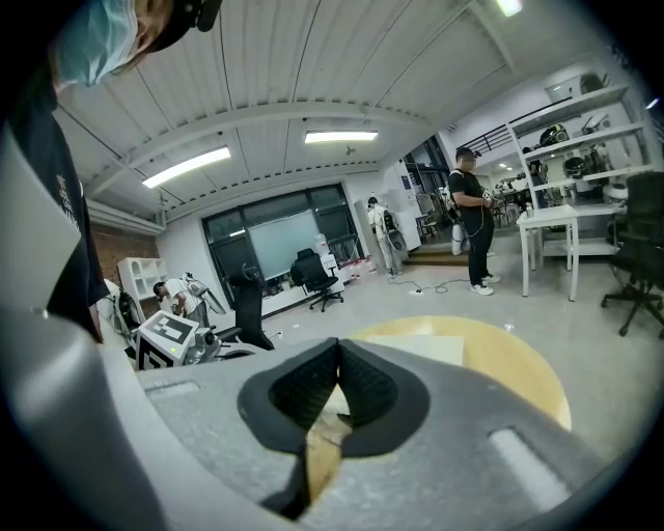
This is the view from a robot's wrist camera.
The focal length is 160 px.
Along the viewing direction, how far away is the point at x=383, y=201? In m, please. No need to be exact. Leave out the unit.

3.6

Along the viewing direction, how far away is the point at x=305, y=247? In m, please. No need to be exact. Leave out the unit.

3.8

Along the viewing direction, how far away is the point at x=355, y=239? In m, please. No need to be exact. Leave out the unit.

4.1

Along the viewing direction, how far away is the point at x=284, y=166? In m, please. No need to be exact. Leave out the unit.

3.0

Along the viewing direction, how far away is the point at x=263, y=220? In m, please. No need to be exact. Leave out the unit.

3.5

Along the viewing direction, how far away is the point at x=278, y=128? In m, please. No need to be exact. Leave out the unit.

1.8

